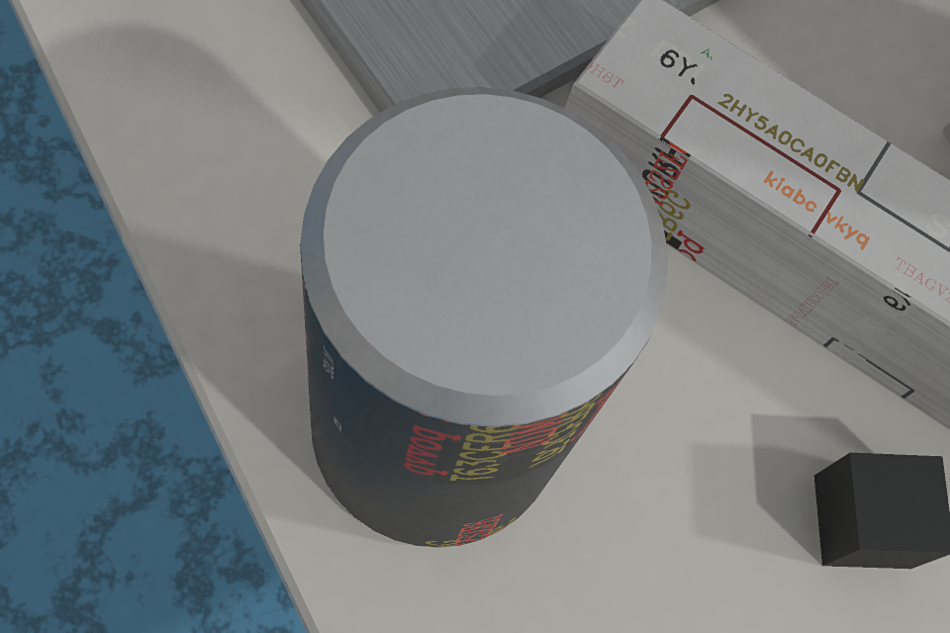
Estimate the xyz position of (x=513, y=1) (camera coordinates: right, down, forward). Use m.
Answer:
(0.011, -0.095, 0.363)

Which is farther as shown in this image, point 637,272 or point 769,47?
point 769,47

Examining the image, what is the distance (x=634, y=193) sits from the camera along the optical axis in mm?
218

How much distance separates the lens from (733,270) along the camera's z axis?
1.122 ft

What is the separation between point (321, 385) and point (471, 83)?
0.464 feet

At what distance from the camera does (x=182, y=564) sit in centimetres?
92.8

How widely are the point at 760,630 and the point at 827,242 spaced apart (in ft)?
0.335

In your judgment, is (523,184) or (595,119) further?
(595,119)

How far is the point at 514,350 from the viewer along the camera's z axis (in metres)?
0.205

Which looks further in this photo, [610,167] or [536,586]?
[536,586]

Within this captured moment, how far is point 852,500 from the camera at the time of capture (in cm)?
30.6

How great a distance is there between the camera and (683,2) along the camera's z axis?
14.59 inches

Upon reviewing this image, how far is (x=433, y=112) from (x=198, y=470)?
782mm

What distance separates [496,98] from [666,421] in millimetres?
139

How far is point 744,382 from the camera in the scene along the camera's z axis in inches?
13.37

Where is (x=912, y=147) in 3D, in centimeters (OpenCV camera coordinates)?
(13.6, -5.2, 37.4)

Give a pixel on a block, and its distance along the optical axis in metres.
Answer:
[883, 510], 0.304 metres

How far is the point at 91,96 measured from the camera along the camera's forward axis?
34.9 centimetres
